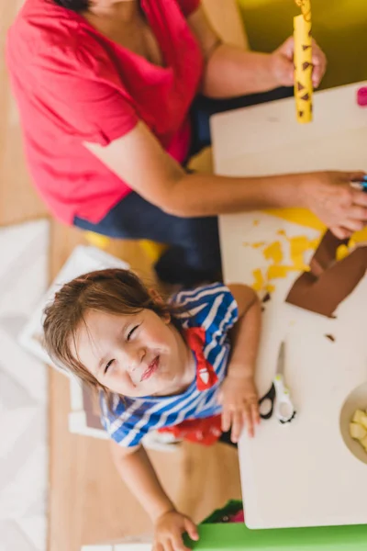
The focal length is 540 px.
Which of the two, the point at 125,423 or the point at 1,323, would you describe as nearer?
the point at 125,423

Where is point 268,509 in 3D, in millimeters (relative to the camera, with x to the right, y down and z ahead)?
(106, 291, 672)

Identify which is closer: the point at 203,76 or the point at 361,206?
the point at 361,206

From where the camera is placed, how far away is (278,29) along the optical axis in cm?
105

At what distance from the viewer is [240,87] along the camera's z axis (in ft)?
3.52

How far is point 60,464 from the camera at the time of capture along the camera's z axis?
138 cm

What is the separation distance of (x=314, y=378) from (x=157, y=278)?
700 millimetres

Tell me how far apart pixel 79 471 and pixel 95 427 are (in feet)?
0.63

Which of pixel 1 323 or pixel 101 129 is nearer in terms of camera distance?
pixel 101 129

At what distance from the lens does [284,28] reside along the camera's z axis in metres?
1.04

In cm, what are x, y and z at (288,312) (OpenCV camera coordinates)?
(15, 5, 78)

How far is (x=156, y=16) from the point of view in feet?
3.06

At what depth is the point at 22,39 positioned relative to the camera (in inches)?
31.7

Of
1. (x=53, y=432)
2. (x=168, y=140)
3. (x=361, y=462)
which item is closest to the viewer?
(x=361, y=462)

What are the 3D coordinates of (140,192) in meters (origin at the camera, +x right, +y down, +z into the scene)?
(-0.07, -0.14, 0.90)

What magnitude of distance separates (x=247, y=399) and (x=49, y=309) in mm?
323

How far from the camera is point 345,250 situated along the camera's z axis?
79 centimetres

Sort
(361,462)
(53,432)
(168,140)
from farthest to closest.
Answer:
(53,432)
(168,140)
(361,462)

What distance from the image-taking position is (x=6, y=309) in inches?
61.2

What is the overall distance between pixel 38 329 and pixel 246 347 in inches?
32.0

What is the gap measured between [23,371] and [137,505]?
1.57ft

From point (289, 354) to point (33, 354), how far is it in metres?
0.93

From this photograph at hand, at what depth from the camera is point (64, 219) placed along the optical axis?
114cm
